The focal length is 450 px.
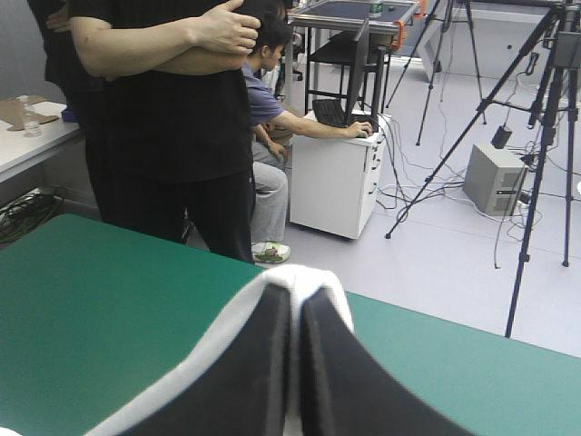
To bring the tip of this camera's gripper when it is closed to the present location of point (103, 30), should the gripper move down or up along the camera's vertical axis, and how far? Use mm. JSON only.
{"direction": "up", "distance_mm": 376}

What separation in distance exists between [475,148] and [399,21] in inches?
34.99

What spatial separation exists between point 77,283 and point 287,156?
154.4 cm

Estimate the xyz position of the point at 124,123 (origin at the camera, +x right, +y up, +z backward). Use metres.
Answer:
(-0.415, 0.182, -1.131)

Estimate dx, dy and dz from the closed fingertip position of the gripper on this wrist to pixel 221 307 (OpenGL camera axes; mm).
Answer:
(-132, -178, -728)

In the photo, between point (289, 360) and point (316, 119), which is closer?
point (289, 360)

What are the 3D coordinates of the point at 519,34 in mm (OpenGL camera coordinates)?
(2301, 1628, -4532)

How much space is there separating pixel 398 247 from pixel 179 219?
1.321 metres

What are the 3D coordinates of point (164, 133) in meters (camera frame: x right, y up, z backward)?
(-0.313, 0.157, -1.125)

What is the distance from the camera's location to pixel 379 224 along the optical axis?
98.49 inches

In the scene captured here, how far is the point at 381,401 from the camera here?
0.068 metres

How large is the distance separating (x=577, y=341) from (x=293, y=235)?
4.348 ft

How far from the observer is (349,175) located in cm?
219.7

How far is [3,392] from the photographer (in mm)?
680

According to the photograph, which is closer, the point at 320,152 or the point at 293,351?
the point at 293,351

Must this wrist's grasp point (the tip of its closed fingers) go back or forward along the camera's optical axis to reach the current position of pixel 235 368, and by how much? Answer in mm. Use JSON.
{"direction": "back", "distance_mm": 44}

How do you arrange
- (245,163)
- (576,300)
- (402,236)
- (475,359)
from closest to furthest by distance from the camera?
(475,359) → (245,163) → (576,300) → (402,236)

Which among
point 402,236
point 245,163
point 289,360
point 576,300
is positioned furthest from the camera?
point 402,236

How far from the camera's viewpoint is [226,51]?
0.978 meters

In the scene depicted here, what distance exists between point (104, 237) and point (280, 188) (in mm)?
1102

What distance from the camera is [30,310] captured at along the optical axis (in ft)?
2.721

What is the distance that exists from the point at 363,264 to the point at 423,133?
179.4 cm

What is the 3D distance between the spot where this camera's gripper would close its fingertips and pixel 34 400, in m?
0.721

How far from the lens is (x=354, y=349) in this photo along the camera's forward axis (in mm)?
86

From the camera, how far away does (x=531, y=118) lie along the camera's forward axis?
5.751ft

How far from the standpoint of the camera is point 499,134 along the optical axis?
1.853m
